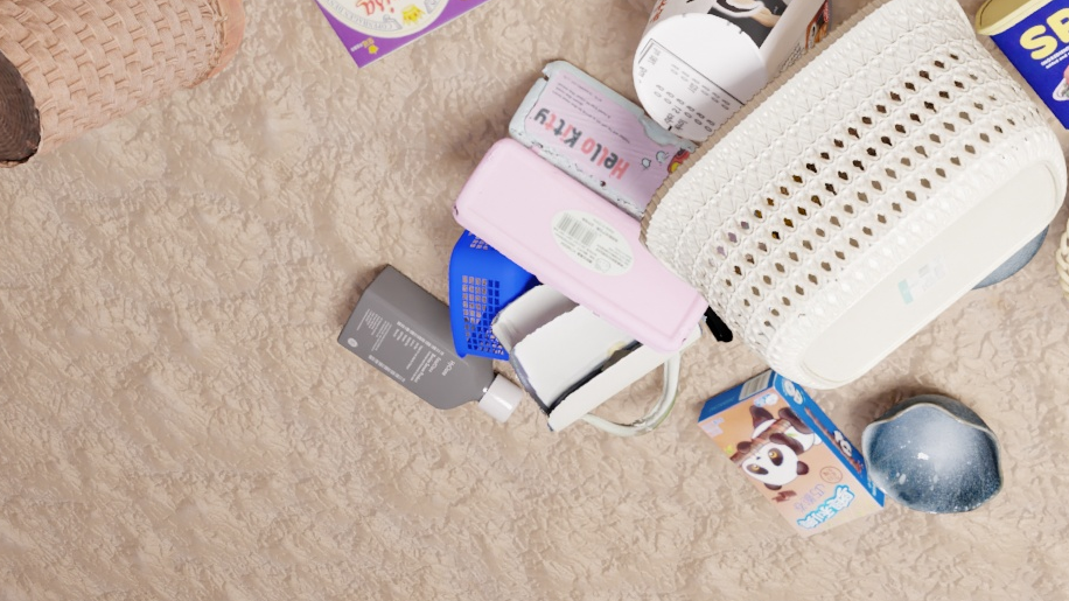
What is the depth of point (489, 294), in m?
0.87
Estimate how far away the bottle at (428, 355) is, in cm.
99.7
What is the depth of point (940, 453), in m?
0.83
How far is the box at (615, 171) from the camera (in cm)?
79.4
